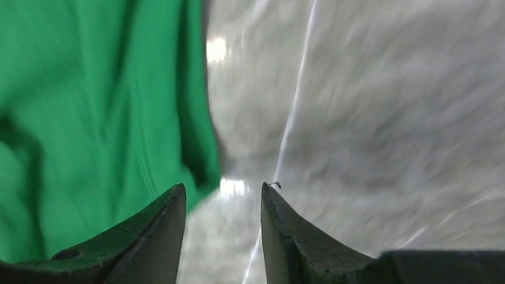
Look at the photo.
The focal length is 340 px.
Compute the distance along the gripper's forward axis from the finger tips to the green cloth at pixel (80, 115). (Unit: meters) 0.055 meters
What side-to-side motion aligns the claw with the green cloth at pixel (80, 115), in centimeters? Left: 8.1 centimeters
